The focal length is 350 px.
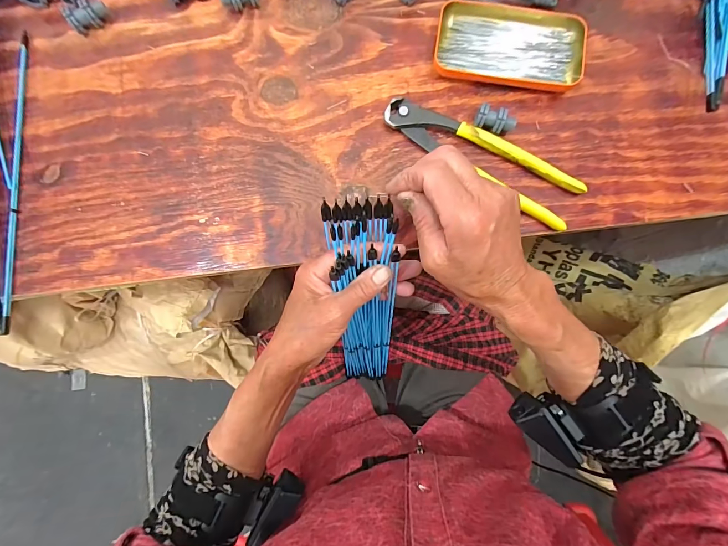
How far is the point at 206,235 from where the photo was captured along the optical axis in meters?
0.35

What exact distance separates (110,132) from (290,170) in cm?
19.1

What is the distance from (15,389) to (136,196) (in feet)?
4.14

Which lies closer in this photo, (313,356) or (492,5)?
(313,356)

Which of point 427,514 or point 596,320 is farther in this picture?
point 596,320

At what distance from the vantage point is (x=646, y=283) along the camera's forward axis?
2.295 feet

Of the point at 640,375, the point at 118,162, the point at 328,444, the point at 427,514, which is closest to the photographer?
the point at 427,514

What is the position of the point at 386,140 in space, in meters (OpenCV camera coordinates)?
(0.023, -0.134, 0.355)

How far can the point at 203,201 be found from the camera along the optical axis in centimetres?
35.0

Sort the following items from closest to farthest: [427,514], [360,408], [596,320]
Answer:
[427,514], [360,408], [596,320]

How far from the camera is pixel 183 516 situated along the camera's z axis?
0.30 metres

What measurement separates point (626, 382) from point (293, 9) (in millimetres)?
473

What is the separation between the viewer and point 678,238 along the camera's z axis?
0.83m

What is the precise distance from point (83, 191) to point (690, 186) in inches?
24.02

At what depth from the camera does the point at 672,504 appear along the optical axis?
0.784ft

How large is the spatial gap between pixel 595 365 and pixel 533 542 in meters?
0.13

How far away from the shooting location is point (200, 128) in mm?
360

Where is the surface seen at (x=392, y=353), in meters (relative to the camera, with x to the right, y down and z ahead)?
(0.041, 0.115, 0.497)

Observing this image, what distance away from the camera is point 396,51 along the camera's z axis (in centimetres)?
36.9

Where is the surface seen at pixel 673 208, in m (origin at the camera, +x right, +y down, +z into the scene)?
(0.306, -0.064, 0.346)

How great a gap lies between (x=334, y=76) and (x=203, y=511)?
0.43m

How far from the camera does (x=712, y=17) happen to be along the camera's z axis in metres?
0.35
